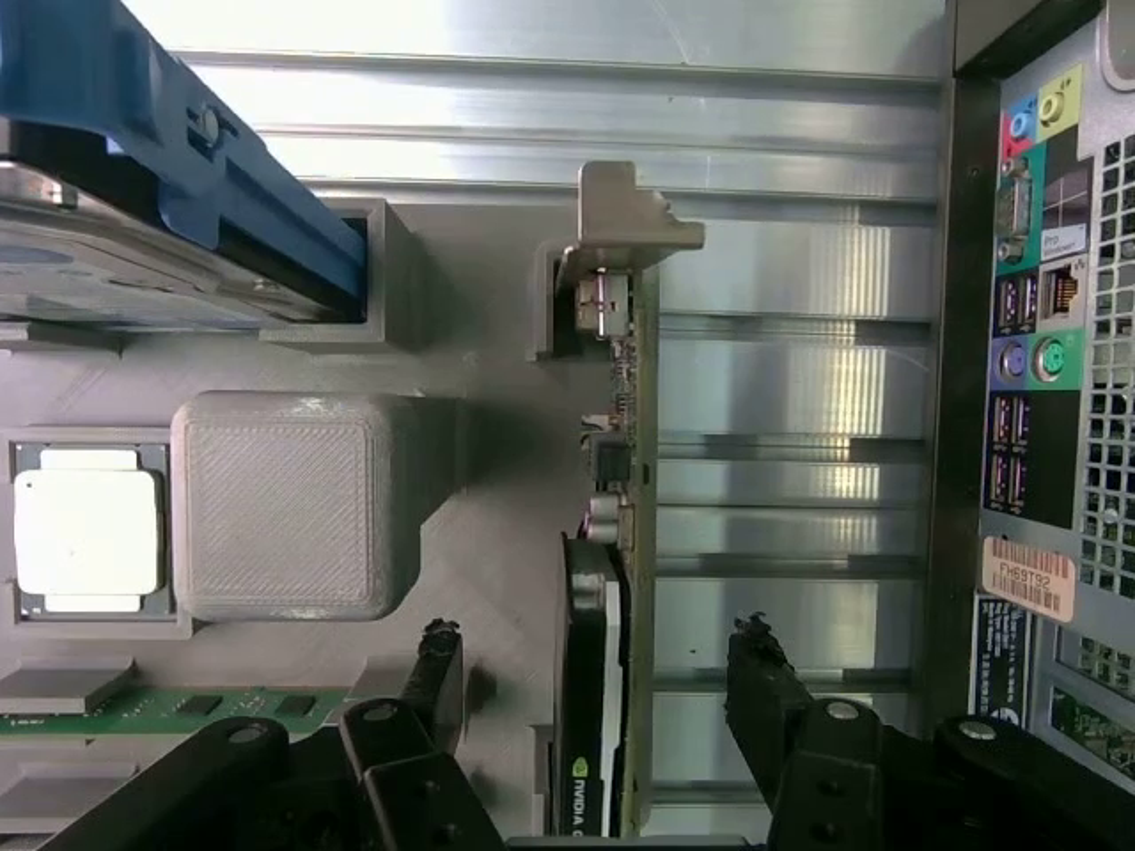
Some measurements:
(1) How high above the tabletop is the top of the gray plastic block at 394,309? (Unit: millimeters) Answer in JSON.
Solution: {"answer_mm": 41}
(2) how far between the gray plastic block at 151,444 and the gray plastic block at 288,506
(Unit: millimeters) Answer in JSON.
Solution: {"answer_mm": 156}
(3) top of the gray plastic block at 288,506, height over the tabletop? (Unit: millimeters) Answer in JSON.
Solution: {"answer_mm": 142}
